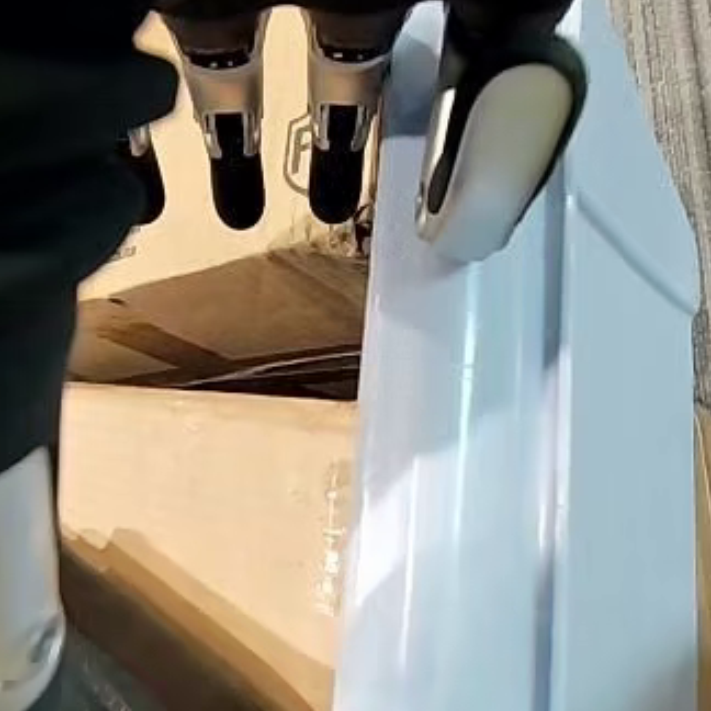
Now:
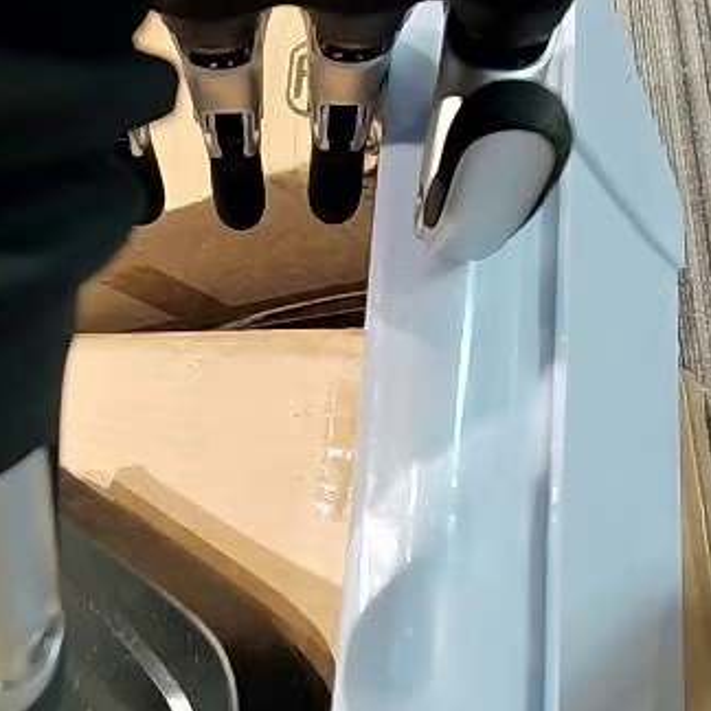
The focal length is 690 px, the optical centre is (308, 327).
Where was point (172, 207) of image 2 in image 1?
[165, 275]
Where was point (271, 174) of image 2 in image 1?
[264, 251]
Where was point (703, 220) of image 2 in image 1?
out of view
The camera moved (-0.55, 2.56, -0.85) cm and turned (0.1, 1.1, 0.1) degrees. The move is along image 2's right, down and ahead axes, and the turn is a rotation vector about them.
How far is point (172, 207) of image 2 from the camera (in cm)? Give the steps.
In image 1: (165, 275)
Lens distortion: small
Corrected for the turn = (165, 275) rotated by (-0.1, -1.1, -0.1) degrees = (151, 276)
Parallax in y = 276 − 207 = 69 px
Pixels from centre = 276 − 327 = -51 px
Depth = (focal length × move down − pixels from centre × move ahead) / parallax = (690 × 2.56 − (-51) × (-0.85)) / 69 = (1766.4 − 43.35) / 69 = 1723.05 / 69 = 25.0 cm
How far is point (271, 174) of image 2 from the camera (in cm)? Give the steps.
In image 1: (264, 251)
Lens distortion: small
Corrected for the turn = (264, 251) rotated by (-0.1, -1.1, -0.1) degrees = (251, 252)
Parallax in y = 252 − 174 = 78 px
Pixels from centre = 252 − 327 = -75 px
Depth = (focal length × move down − pixels from centre × move ahead) / parallax = (690 × 2.56 − (-75) × (-0.85)) / 78 = (1766.4 − 63.75) / 78 = 1702.65 / 78 = 21.8 cm
